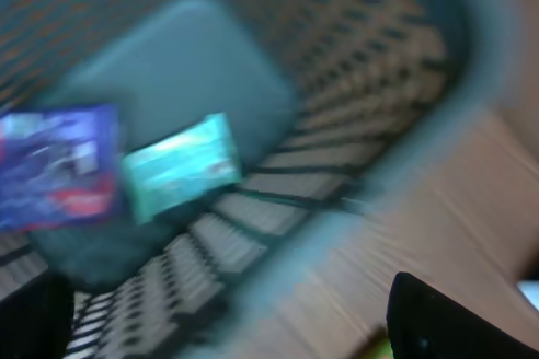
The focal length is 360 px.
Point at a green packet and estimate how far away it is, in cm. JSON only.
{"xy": [185, 165], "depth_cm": 41.4}
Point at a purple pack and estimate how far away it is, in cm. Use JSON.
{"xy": [49, 149], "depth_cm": 35.6}
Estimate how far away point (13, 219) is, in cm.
34.5
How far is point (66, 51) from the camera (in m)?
0.381
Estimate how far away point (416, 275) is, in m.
0.501
